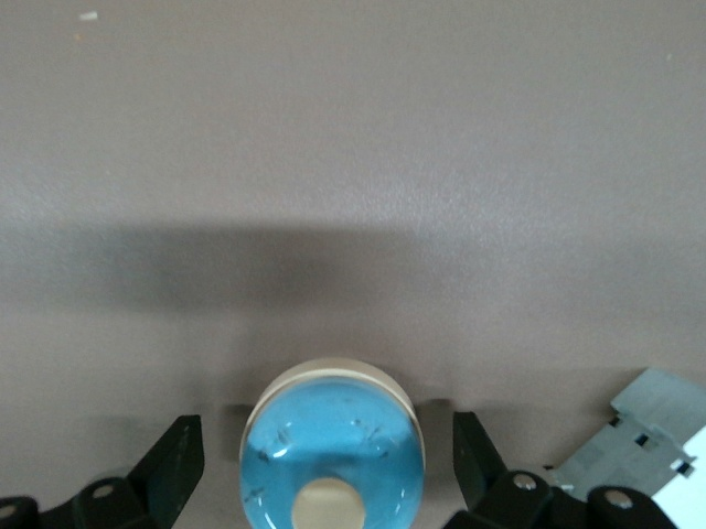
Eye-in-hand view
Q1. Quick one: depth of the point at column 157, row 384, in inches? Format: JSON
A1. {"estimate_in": 6.0}

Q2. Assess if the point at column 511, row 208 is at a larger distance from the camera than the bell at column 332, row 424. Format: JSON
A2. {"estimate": true}

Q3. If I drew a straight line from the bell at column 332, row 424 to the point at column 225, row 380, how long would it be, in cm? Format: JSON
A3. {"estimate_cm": 5.0}

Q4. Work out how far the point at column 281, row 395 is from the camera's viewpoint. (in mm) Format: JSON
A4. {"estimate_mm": 135}

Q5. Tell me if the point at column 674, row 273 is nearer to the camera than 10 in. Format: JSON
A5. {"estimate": true}

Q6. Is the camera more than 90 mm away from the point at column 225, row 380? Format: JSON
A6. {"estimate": true}

